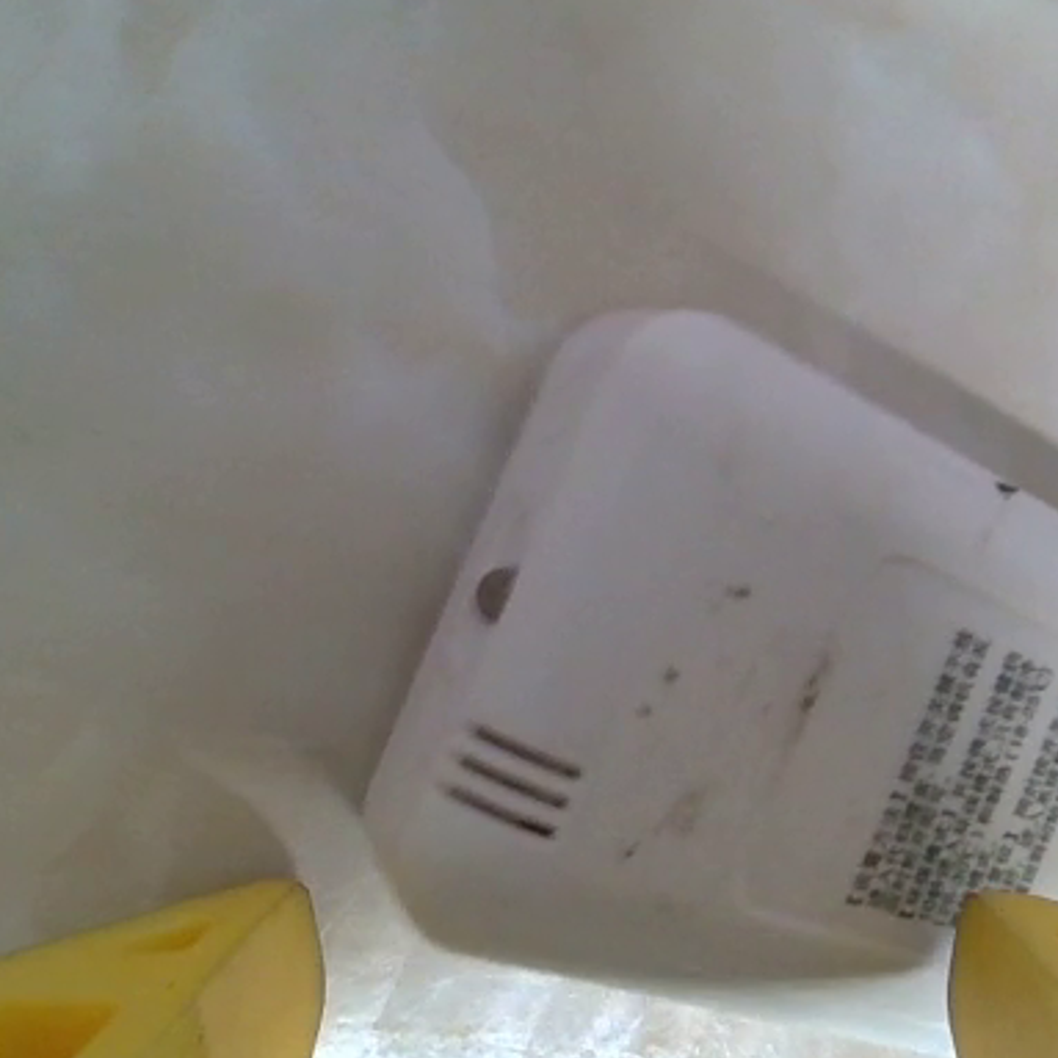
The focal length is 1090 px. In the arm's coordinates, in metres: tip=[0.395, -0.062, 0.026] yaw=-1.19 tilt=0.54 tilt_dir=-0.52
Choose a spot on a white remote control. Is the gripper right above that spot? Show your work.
White remote control: at (813, 675)
Where the gripper would land: (637, 941)
Error right in the picture ≈ 0.012 m
Error up in the picture ≈ 0.023 m
Picture right, in the arm's axes = (cos(yaw), sin(yaw)) = (cos(-1.19), sin(-1.19)) = (0.372, -0.928)
Picture up, in the arm's axes = (-sin(yaw), cos(yaw)) = (0.928, 0.372)
Move = error right · picture right + error up · picture up = 0.012 · (0.372, -0.928) + 0.023 · (0.928, 0.372) = (0.026, -0.003) m
Target = tip + move = (0.395, -0.062) + (0.026, -0.003) = (0.421, -0.065) m
Length of the move = √(0.026² + (-0.003)²) = 0.026 m
Lined up (within 0.02 m)? 0.026 ≥ 0.02, so no
